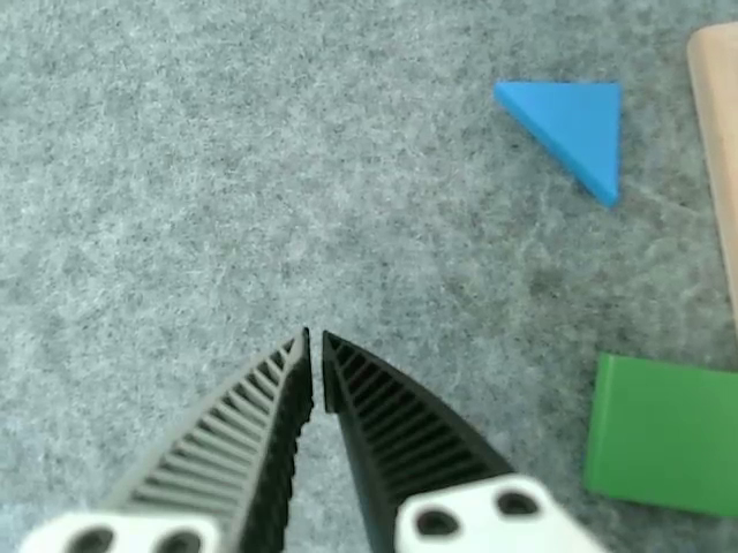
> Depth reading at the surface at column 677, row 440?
12.9 centimetres
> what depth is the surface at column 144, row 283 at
17.0 centimetres
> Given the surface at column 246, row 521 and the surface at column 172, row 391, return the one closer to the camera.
the surface at column 246, row 521
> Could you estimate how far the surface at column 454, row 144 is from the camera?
16.1 centimetres
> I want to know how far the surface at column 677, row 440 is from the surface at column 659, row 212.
6.2 centimetres
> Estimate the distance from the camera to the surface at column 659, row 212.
14.8 centimetres
